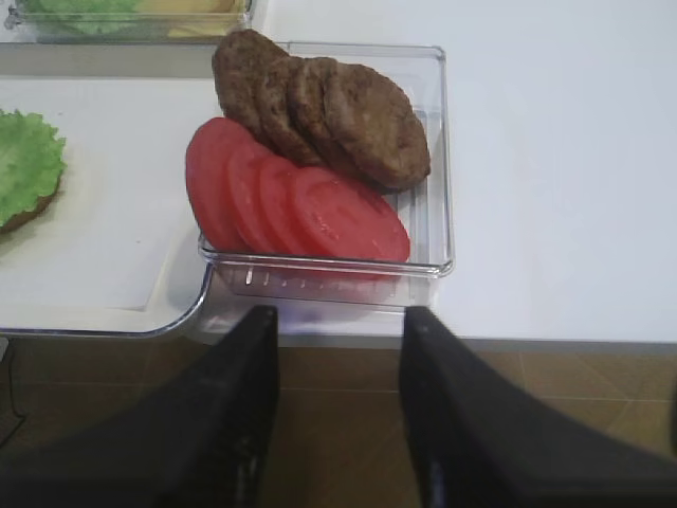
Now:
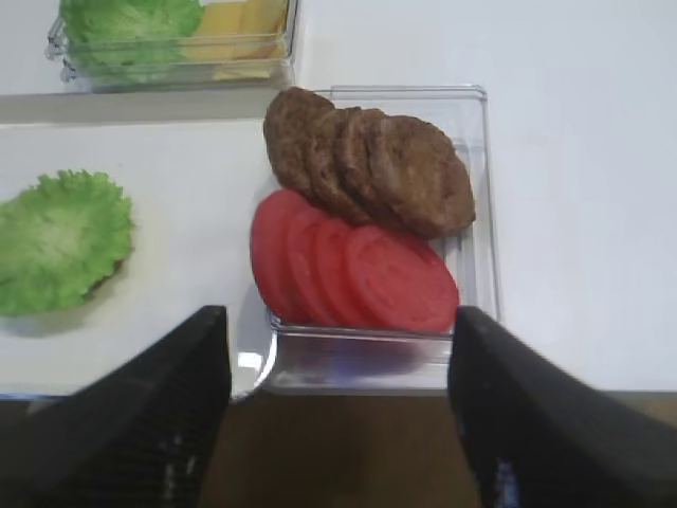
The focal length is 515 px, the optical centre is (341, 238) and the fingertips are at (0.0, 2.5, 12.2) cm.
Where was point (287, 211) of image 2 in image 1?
[230, 140]
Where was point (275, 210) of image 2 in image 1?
[217, 136]
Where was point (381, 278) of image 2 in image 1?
[329, 216]
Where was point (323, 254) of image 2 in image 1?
[267, 186]
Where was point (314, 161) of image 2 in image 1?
[265, 97]
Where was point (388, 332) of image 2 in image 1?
[334, 261]
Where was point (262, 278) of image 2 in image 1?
[199, 204]
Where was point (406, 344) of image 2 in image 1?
[354, 283]
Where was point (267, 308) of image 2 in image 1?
[201, 237]
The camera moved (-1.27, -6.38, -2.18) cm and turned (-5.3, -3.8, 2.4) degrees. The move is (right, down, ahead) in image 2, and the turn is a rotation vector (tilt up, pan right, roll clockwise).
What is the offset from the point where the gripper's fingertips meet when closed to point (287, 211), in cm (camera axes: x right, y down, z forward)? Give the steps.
Same point in image 1: (230, 140)
Lens distortion: small
Corrected for the turn = (230, 140) rotated by (5.3, 3.8, -2.4) degrees = (258, 95)
Parallax in y = 95 - 211 = -116 px
Pixels from centre = 95 - 238 = -143 px
Depth = (focal length · move down - pixels from centre · move ahead) / parallax = (515 · (-6.38) - (-143) · (-2.18)) / (-116) = (-3285.7 - 311.74) / (-116) = -3597.44 / (-116) = 31.0 cm
Right of the camera = (x - centre x) · depth / focal length = (287 - 341) · 31.0 / 515 = -3.3 cm
Down from the camera = (y - centre y) · depth / focal length = (211 - 238) · 31.0 / 515 = -1.6 cm
Offset = (right, down, depth) - fingertips = (-3.3, -1.6, 31.0) - (0.0, 2.5, 12.2) = (-3.3, -4.1, 18.8) cm
Between the fingers? no
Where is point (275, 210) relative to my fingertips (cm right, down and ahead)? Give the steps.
Same point in image 1: (217, 136)
Lens distortion: small
Corrected for the turn = (217, 136) rotated by (5.3, 3.8, -2.4) degrees = (245, 92)
Parallax in y = 92 - 210 = -118 px
Pixels from centre = 92 - 238 = -146 px
Depth = (focal length · move down - pixels from centre · move ahead) / parallax = (515 · (-6.38) - (-146) · (-2.18)) / (-118) = (-3285.7 - 318.28) / (-118) = -3603.98 / (-118) = 30.5 cm
Right of the camera = (x - centre x) · depth / focal length = (275 - 341) · 30.5 / 515 = -3.9 cm
Down from the camera = (y - centre y) · depth / focal length = (210 - 238) · 30.5 / 515 = -1.7 cm
Offset = (right, down, depth) - fingertips = (-3.9, -1.7, 30.5) - (0.0, 2.5, 12.2) = (-3.9, -4.2, 18.3) cm
Between the fingers? no
